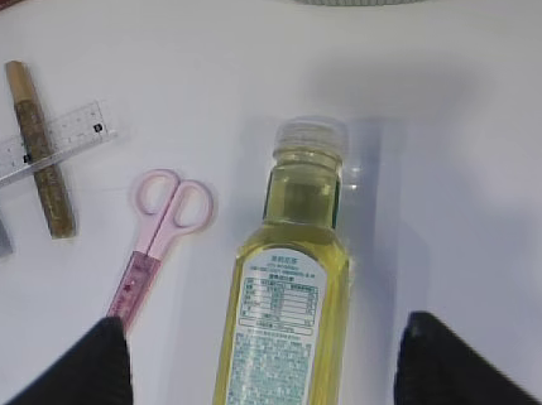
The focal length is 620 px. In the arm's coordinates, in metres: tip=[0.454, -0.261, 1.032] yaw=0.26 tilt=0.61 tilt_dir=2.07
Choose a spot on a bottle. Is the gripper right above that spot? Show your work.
Bottle: at (283, 341)
Where the gripper would land: (315, 317)
Gap right in the picture ≈ -0.015 m
Gap up in the picture ≈ -0.011 m
Picture right, in the arm's axes = (cos(yaw), sin(yaw)) = (cos(0.26), sin(0.26)) = (0.966, 0.257)
Picture up, in the arm's axes = (-sin(yaw), cos(yaw)) = (-0.257, 0.966)
Move = gap right × picture right + gap up × picture up = -0.015 × (0.966, 0.257) + (-0.011) × (-0.257, 0.966) = (-0.012, -0.014) m
New position = tip + move = (0.454, -0.261) + (-0.012, -0.014) = (0.442, -0.275) m
Distance to move = √((-0.012)² + (-0.014)²) = 0.018 m
Lined up (within 0.02 m)? 0.018 < 0.02, so yes
